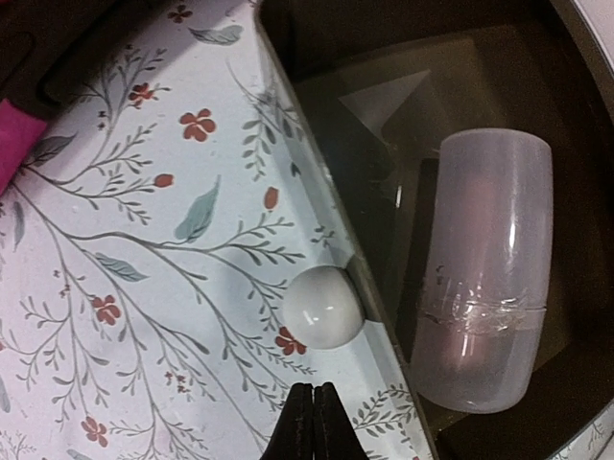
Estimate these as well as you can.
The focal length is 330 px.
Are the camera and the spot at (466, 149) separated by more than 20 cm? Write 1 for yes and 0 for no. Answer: 0
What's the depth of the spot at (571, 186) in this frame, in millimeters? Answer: I'd estimate 143 mm.
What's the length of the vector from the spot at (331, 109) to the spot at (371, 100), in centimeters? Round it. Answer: 2 cm
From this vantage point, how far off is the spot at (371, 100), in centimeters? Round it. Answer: Its depth is about 14 cm.
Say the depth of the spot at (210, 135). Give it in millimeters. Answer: Roughly 137 mm from the viewpoint.
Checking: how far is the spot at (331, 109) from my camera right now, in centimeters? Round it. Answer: It's 14 cm away.
